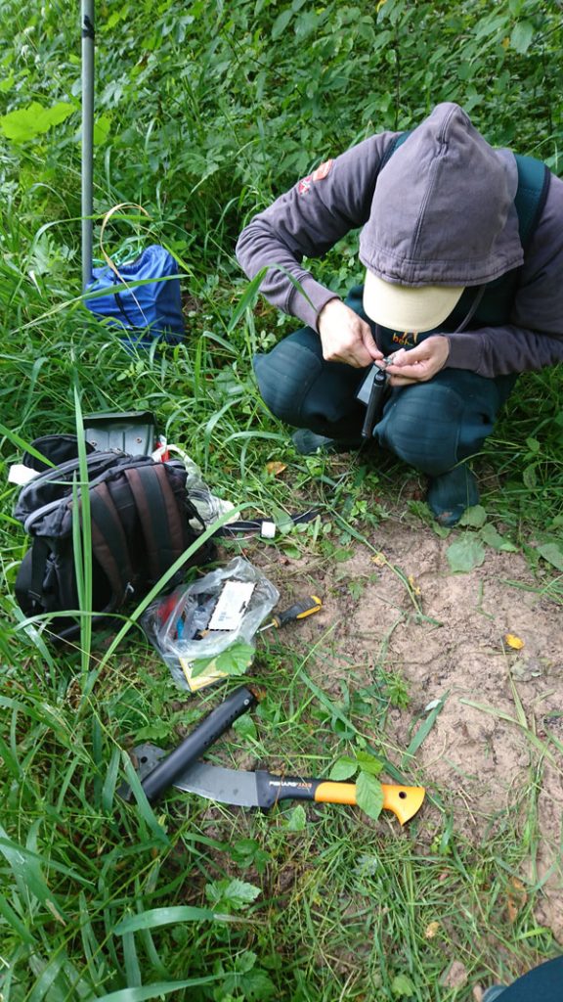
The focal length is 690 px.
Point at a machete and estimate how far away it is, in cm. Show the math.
Pixel: (272, 787)
Edge pixels: (137, 768), (419, 804)
Size in pixels = √((419 - 137)² + (804 - 768)²) = 284 px
Physical size ≈ 45.9 cm
Depth = focal length × physical size / size in pixels = 690 × 45.9 / 284 = 111.5 cm
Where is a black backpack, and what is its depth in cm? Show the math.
Pixel: (118, 530)
Edge pixels: (16, 580), (187, 476)
Size in pixels = √((187 - 16)² + (580 - 476)²) = 200 px
Physical size ≈ 35.5 cm
Depth = focal length × physical size / size in pixels = 690 × 35.5 / 200 = 122.5 cm
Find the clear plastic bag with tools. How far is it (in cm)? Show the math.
Pixel: (208, 619)
Edge pixels: (162, 658), (264, 574)
Size in pixels = √((264 - 162)² + (658 - 574)²) = 132 px
Physical size ≈ 24.8 cm
Depth = focal length × physical size / size in pixels = 690 × 24.8 / 132 = 129.6 cm
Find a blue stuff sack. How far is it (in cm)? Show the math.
Pixel: (142, 299)
Edge pixels: (107, 258), (179, 341)
Size in pixels = √((179 - 107)² + (341 - 258)²) = 110 px
Physical size ≈ 27.6 cm
Depth = focal length × physical size / size in pixels = 690 × 27.6 / 110 = 173.1 cm
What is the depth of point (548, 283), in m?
1.205
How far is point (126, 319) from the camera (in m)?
1.694
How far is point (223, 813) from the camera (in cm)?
110.0
